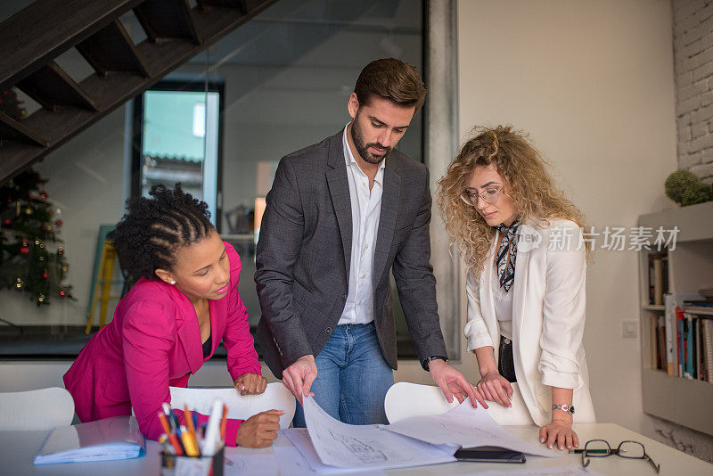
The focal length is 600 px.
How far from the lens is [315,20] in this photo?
3.66m

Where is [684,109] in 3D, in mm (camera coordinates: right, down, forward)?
(1837, -722, 3385)

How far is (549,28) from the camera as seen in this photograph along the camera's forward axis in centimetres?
339

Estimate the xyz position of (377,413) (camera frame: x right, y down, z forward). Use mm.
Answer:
(63, 525, 1810)

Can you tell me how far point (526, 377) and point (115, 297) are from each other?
8.81 ft

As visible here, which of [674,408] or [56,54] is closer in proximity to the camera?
[56,54]

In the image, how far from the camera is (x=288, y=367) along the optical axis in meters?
1.46

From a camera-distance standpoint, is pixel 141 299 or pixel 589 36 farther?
pixel 589 36

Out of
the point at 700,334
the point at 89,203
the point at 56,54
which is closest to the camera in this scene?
the point at 56,54

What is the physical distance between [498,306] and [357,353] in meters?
0.45

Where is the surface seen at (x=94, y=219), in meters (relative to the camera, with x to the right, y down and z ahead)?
(-1.55, -0.11, 3.56)

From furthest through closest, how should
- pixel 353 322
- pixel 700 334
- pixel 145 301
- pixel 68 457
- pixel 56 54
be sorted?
pixel 700 334
pixel 56 54
pixel 353 322
pixel 145 301
pixel 68 457

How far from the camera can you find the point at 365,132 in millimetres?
1727

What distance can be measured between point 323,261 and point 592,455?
0.89 meters

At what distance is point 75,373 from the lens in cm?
159

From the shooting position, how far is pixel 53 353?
3.27m

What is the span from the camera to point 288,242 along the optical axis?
174cm

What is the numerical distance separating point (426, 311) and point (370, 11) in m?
2.36

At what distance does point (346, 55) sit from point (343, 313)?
225 cm

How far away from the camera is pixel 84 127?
106 inches

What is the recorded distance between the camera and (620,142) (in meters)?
3.41

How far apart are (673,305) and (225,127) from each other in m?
2.68

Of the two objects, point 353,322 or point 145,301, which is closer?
point 145,301
